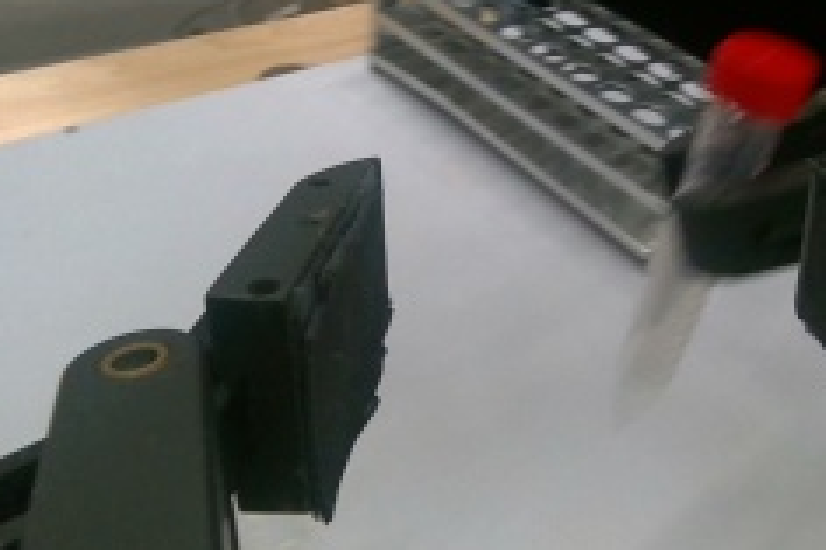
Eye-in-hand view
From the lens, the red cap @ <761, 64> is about 159 mm away.
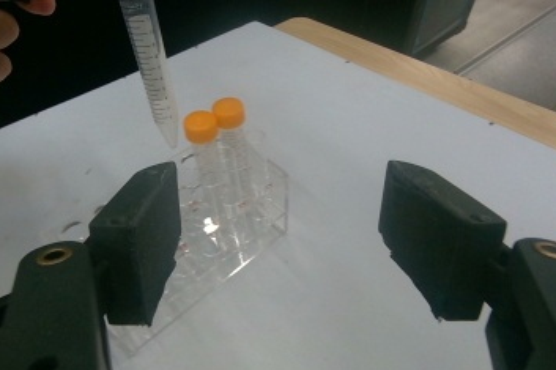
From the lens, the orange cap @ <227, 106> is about 220 mm away.
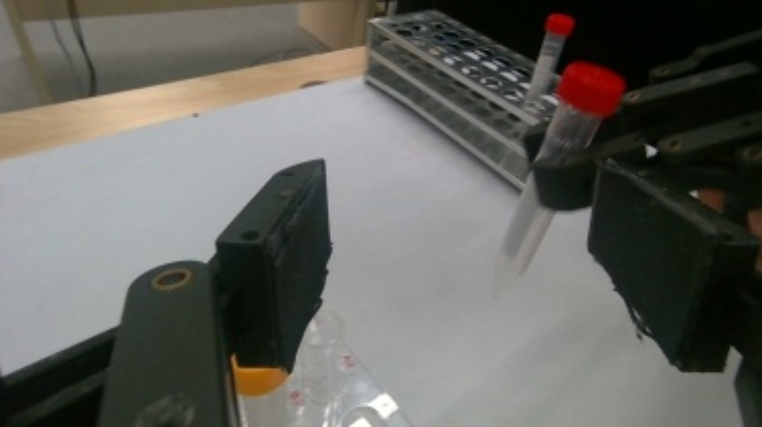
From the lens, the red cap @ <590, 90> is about 150 mm away.
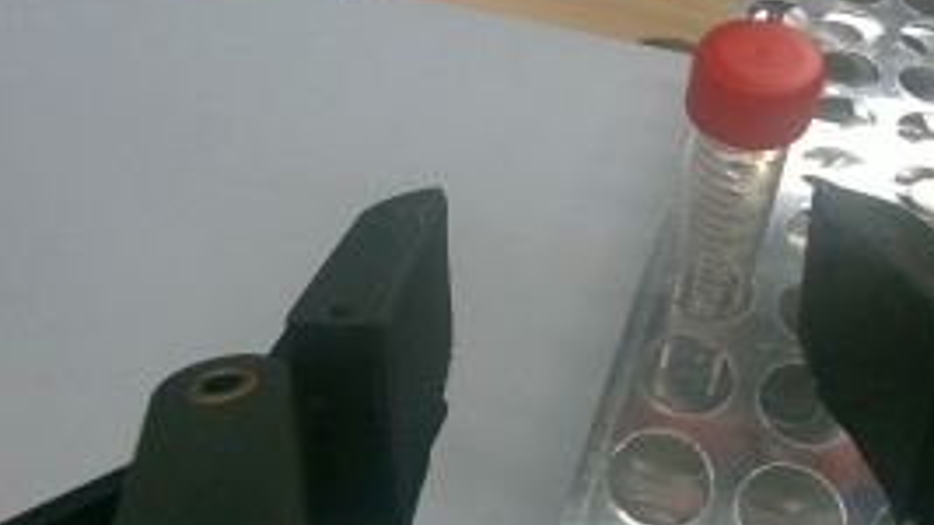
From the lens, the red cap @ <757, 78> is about 116 mm away.
